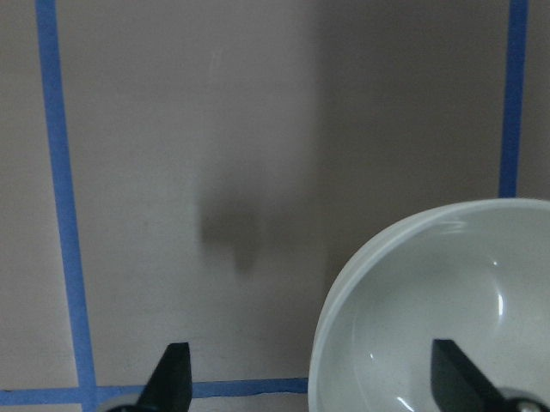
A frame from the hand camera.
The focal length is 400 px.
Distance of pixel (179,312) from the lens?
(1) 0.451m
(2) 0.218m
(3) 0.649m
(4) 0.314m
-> (2)
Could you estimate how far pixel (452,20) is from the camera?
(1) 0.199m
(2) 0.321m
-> (1)
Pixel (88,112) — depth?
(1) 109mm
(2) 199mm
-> (2)
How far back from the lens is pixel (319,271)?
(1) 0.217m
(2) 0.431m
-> (1)
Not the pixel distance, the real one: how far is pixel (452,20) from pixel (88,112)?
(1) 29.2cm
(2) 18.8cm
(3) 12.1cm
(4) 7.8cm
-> (2)
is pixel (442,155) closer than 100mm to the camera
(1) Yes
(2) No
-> (2)
